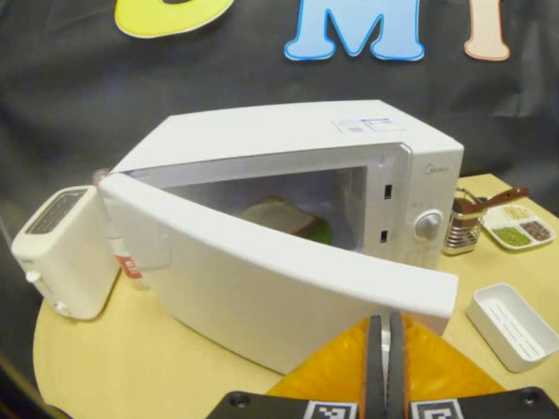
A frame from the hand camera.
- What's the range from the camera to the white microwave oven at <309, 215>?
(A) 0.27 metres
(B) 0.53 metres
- (B)
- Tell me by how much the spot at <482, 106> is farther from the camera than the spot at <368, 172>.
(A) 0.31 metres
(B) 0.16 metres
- (A)
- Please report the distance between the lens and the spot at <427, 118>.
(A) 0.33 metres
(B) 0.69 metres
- (B)
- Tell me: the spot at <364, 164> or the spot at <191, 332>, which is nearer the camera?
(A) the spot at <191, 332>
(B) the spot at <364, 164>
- (B)
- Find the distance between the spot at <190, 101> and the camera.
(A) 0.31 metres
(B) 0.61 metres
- (B)
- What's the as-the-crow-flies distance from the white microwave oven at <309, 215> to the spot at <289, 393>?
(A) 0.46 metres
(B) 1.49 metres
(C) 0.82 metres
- (A)
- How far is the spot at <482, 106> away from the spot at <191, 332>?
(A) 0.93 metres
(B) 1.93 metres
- (A)
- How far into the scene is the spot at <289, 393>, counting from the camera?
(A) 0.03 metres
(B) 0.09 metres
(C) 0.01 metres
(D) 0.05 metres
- (B)
